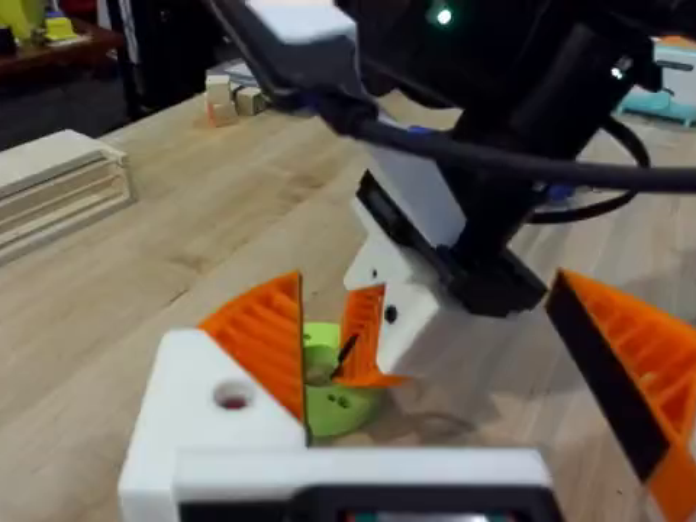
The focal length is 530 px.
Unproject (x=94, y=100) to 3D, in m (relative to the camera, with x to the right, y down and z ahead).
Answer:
(-1.496, -0.948, 3.020)

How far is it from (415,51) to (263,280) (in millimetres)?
273

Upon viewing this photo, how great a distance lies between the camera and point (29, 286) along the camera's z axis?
0.430 meters

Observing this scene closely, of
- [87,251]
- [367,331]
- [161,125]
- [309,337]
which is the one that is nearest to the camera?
[367,331]

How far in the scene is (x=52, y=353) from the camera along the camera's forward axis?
0.374 metres

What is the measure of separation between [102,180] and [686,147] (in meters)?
0.707

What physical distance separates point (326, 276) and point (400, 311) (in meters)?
0.191

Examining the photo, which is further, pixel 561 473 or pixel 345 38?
pixel 561 473

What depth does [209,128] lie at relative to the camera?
706 millimetres

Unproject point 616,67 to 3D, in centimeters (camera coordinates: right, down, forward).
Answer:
(11.2, -8.1, 23.2)

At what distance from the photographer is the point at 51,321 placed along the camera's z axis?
0.400m

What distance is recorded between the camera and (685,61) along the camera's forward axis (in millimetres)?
717

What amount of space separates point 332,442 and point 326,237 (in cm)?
22.7

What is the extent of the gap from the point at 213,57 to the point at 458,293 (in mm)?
2664

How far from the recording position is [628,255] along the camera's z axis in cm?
50.9

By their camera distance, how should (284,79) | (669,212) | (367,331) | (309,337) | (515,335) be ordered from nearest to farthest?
(284,79)
(367,331)
(309,337)
(515,335)
(669,212)

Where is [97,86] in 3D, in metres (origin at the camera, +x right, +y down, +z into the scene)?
(-1.572, -1.099, 3.213)

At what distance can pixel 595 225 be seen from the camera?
548 mm

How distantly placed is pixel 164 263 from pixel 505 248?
30.7cm

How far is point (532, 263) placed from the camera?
1.612ft

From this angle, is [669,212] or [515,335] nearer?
[515,335]

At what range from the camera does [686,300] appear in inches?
18.16

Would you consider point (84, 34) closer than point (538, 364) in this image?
No
